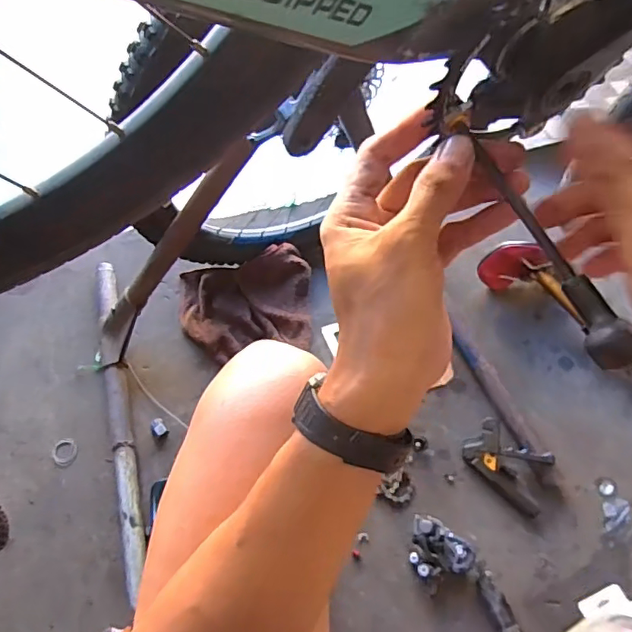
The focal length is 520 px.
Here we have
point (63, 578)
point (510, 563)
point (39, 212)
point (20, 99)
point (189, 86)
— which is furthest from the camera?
point (20, 99)

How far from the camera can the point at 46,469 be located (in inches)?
32.77

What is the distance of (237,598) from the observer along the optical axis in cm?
29.1

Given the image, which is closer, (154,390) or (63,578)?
(63,578)

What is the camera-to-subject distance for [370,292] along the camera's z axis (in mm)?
266

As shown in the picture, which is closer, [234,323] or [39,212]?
[39,212]

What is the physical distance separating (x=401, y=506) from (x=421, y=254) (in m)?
0.739

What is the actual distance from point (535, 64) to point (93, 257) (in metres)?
1.019

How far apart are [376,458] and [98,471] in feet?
2.352

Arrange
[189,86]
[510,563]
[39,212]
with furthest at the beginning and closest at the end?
[510,563]
[39,212]
[189,86]

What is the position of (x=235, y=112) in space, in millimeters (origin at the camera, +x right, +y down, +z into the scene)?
(-40, -101, 252)

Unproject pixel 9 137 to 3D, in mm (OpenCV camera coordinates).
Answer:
(-870, -507, 1390)

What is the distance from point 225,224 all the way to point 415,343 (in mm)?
756

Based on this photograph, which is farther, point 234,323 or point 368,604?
point 234,323

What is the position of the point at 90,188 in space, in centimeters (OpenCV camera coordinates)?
(-12.2, -6.9, 26.9)

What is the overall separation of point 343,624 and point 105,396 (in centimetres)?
53.8

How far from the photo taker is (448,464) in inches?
37.54

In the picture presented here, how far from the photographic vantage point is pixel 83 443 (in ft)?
2.832

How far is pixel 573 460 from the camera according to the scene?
1065 mm

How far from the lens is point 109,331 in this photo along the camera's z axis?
3.032ft

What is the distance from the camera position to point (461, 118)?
0.278 metres

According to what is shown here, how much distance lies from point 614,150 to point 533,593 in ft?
2.808

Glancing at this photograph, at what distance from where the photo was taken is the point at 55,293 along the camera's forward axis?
1.008 metres
